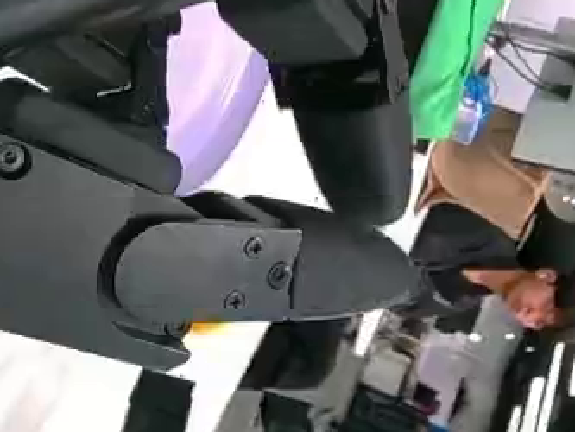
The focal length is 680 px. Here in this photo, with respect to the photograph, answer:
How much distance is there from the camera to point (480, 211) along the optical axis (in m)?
1.377

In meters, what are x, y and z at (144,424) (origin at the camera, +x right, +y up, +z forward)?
(-0.058, -0.084, 0.288)

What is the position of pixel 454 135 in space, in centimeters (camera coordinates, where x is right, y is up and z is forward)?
(33.4, 16.2, 134.5)

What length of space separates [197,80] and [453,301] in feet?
6.039

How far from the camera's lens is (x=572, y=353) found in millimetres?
5509

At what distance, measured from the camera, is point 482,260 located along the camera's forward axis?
1951 millimetres

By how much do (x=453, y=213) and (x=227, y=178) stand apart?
1.369m

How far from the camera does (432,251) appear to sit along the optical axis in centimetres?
194.6

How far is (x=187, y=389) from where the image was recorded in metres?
0.302

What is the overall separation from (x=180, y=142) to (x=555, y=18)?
2.056 meters

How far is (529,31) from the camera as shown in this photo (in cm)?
146.8

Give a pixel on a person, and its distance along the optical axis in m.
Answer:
(506, 284), 2.031 m

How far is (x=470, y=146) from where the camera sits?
1.380m

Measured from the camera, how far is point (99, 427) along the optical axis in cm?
48.4

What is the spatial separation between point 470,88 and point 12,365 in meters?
1.159
